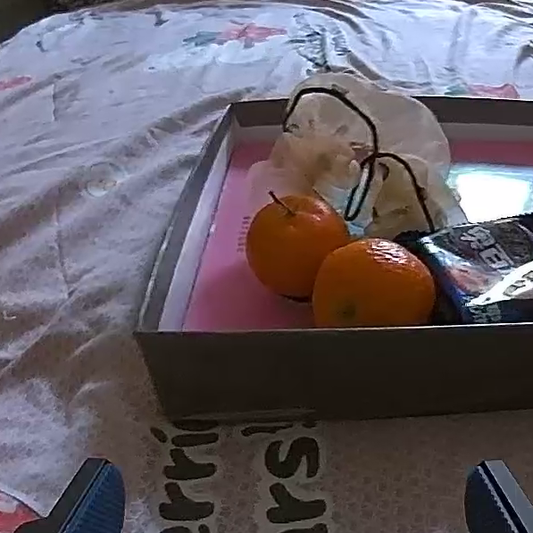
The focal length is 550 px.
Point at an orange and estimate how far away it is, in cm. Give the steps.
Pixel: (370, 283)
Opposite edges: (315, 283), (433, 281)
Span in pixels = √((433 − 315)² + (283 − 281)²) = 118 px
Real span ≈ 3.8 cm
Distance from the camera = focal length × real span / span in pixels = 550 × 3.8 / 118 = 17.7 cm
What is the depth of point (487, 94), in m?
0.423
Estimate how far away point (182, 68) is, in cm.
47.8
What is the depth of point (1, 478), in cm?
15.5
